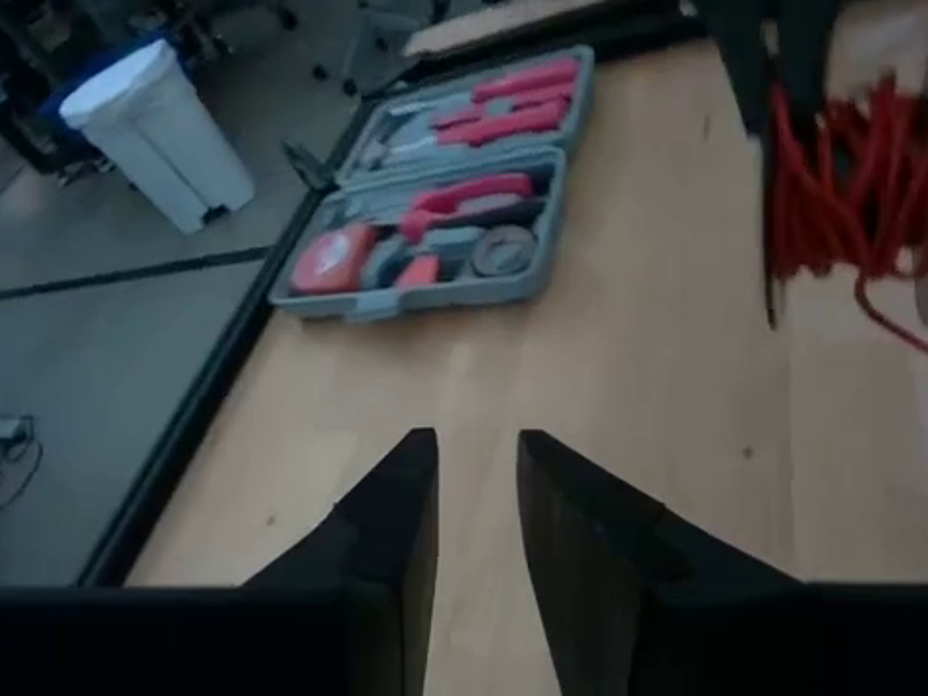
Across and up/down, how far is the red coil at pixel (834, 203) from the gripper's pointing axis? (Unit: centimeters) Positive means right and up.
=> 7.8, 4.0
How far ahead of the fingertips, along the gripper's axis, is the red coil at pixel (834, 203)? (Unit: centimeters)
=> 4.0
